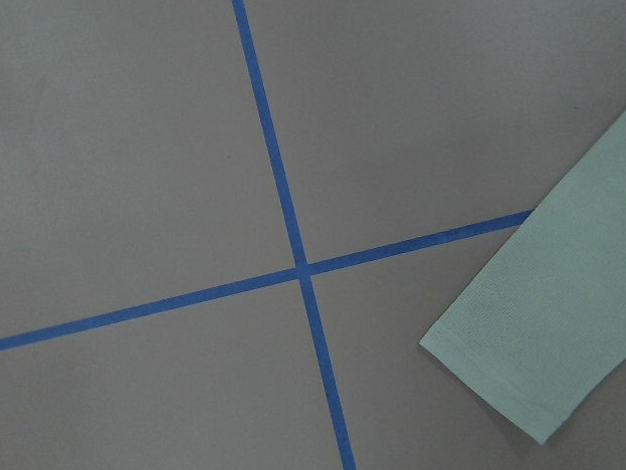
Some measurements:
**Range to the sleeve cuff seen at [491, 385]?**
36.7 cm

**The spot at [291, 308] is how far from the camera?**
38.4 cm

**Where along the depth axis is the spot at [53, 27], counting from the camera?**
41.7 cm

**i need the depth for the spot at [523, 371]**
36.6 cm

